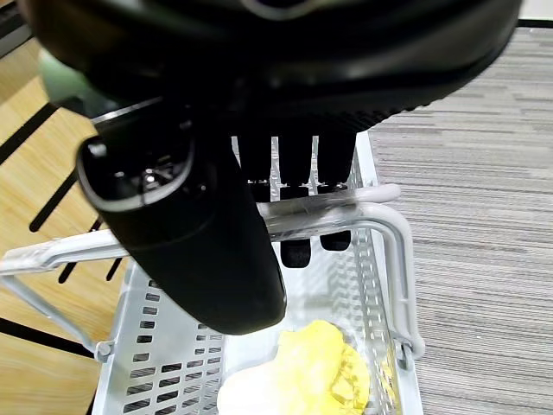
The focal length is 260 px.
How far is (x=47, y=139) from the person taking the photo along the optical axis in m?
0.386

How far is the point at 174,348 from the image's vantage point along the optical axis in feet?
0.930

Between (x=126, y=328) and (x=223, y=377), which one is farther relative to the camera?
(x=223, y=377)

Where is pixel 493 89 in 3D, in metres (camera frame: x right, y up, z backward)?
(0.873, 0.502, -1.031)

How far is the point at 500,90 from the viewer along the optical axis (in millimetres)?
1025

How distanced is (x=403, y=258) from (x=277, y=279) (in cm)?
6.3

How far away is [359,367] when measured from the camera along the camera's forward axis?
0.275 meters

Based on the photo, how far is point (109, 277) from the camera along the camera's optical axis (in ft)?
1.689

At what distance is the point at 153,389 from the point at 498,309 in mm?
693

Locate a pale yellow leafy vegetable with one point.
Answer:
(302,373)

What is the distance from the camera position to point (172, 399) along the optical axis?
0.266 m

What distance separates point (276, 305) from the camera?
85mm

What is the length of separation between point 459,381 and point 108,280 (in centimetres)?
71.4

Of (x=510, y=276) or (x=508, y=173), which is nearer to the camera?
(x=510, y=276)

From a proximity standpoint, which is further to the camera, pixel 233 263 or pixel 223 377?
pixel 223 377

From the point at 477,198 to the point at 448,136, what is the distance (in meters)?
0.278

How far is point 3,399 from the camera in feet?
1.120

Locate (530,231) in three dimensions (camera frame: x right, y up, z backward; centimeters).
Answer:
(66.9, -4.0, -67.4)
